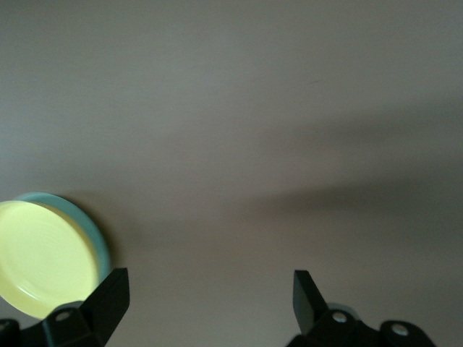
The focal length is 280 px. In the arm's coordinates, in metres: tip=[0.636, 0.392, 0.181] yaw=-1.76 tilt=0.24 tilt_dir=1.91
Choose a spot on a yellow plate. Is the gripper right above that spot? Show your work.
Yellow plate: at (48, 265)
Going straight down, the gripper lands at: (253, 189)
Offset right in the image ≈ -0.292 m
Offset up in the image ≈ -0.120 m
Image right, in the arm's axes = (cos(yaw), sin(yaw)) = (cos(-1.76), sin(-1.76)) = (-0.188, -0.982)
Image up, in the arm's axes = (-sin(yaw), cos(yaw)) = (0.982, -0.188)
Move = offset right * image right + offset up * image up = -0.292 * (-0.188, -0.982) + (-0.120) * (0.982, -0.188) = (-0.063, 0.309) m
New position = tip + move = (0.636, 0.392) + (-0.063, 0.309) = (0.573, 0.701) m
Distance to move = sqrt((-0.063)^2 + 0.309^2) = 0.315 m
Lined up (within 0.02 m)? 0.315 >= 0.02, so no
